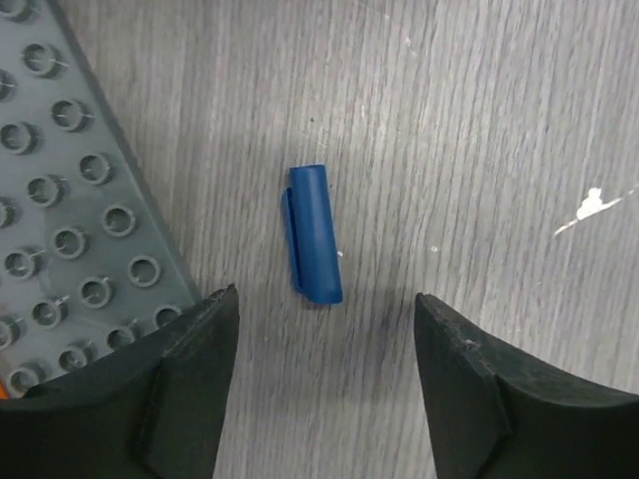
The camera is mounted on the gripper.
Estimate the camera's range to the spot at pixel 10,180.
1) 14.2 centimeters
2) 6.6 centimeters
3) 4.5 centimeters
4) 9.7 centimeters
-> 1
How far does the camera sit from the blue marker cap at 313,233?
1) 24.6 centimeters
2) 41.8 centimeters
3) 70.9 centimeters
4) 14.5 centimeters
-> 4
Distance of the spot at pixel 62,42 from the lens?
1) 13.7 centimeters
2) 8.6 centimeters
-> 1
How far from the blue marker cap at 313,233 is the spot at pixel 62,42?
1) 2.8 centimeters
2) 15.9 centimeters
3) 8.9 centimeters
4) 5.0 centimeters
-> 3
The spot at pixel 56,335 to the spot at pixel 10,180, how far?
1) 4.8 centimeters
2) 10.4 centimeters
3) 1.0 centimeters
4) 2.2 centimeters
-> 1
